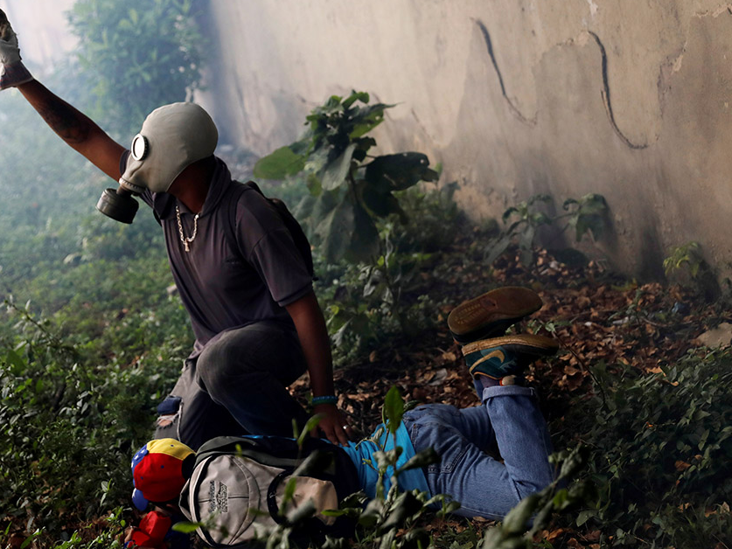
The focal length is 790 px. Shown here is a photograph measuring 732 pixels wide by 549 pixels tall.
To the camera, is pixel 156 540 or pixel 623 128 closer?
pixel 156 540

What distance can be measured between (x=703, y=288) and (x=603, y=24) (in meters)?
1.31

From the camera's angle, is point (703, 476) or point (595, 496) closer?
point (595, 496)

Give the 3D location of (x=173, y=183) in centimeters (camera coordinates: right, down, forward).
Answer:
(-71, -33, 286)

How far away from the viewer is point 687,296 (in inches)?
145

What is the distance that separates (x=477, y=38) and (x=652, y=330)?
2.15 metres

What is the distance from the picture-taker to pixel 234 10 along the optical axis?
9.08m

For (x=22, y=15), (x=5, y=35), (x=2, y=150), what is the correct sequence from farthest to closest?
(x=22, y=15)
(x=2, y=150)
(x=5, y=35)

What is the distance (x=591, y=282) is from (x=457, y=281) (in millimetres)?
744

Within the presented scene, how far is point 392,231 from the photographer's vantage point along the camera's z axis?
4951 mm

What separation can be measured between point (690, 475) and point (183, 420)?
1824 mm

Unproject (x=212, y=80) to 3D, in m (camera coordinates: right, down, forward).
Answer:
(-2.05, -2.60, 10.48)

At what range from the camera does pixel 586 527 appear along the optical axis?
8.51ft

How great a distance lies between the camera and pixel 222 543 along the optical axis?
235cm

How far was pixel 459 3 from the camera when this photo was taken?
485cm

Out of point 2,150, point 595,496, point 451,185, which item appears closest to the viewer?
point 595,496

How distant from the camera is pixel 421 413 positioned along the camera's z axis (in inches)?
114

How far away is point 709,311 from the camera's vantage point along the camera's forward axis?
11.6ft

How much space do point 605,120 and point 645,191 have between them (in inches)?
16.1

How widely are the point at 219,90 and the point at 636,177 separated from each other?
750cm

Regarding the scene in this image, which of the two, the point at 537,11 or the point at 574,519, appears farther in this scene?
the point at 537,11

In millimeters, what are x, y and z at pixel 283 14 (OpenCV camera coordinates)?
(-809, -2556, 7710)

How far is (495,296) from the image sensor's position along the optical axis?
297 cm
